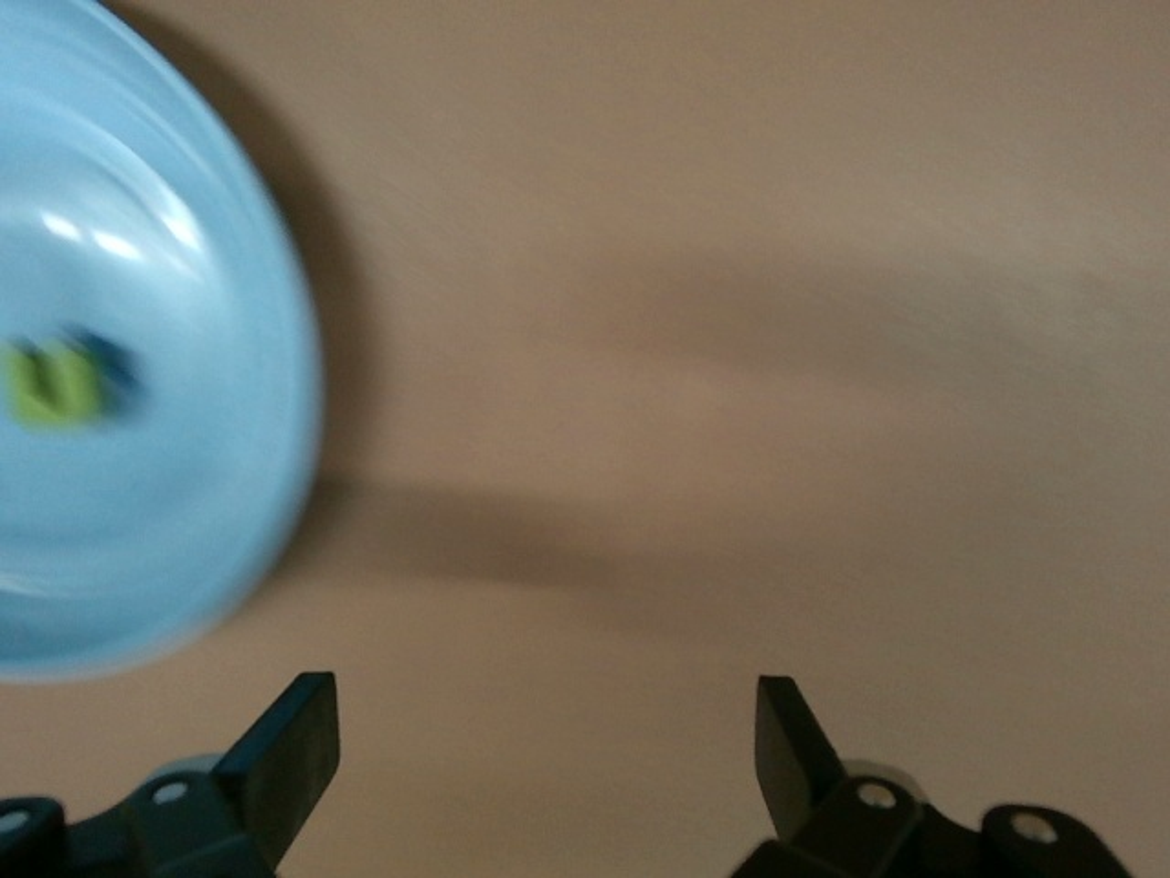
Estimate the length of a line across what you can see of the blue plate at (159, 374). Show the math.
Real size ~ 16.2 cm
Edge pixels: (160, 59), (160, 652)
Size in the image = 652 - 59 = 593 px
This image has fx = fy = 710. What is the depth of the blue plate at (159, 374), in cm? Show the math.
Depth = focal length * real size / size in the image = 710 * 16.2 / 593 = 19.4 cm
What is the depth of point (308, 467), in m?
0.223
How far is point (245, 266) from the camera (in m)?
0.198
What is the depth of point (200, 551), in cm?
21.6
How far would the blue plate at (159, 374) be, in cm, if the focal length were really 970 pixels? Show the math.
Depth = focal length * real size / size in the image = 970 * 16.2 / 593 = 26.5 cm
